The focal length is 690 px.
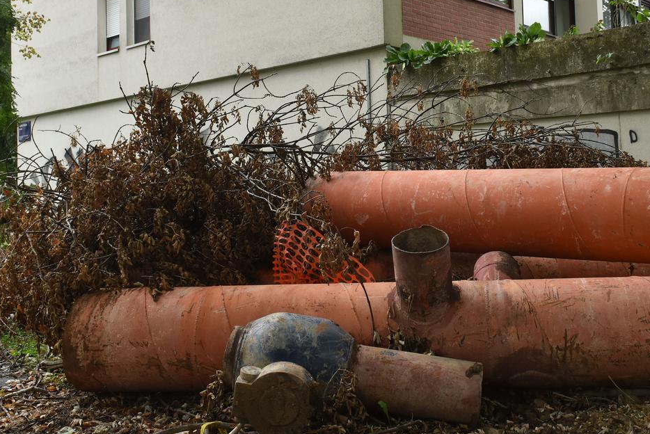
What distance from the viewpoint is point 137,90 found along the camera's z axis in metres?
16.5

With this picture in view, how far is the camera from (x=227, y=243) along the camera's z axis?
461 cm

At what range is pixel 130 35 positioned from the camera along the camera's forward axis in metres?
17.0

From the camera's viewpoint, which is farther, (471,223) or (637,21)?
(637,21)

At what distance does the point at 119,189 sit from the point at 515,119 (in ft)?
16.1

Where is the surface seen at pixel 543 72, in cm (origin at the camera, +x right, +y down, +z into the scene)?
(274, -181, 838)

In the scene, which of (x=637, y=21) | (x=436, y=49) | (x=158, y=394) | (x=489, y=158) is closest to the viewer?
(x=158, y=394)

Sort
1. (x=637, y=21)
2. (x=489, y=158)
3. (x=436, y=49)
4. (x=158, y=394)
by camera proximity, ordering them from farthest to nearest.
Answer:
(x=436, y=49), (x=637, y=21), (x=489, y=158), (x=158, y=394)

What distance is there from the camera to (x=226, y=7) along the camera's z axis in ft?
46.6

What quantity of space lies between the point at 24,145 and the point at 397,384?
20034mm

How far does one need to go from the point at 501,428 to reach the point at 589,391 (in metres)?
0.62

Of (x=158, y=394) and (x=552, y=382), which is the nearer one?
(x=552, y=382)

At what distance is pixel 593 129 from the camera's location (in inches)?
303

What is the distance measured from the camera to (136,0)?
16.8 m

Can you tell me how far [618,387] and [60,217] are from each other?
3.66 m

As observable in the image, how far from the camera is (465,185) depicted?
4.70m

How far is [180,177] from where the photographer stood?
4.65 metres

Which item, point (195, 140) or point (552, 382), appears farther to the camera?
point (195, 140)

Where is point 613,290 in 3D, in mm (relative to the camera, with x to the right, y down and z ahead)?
(1560, 400, 3664)

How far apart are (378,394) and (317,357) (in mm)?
361

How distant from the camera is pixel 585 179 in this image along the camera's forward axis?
168 inches

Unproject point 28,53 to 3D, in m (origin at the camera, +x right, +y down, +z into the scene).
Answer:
(-6.69, -3.74, 16.38)

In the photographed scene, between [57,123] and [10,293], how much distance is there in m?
15.7
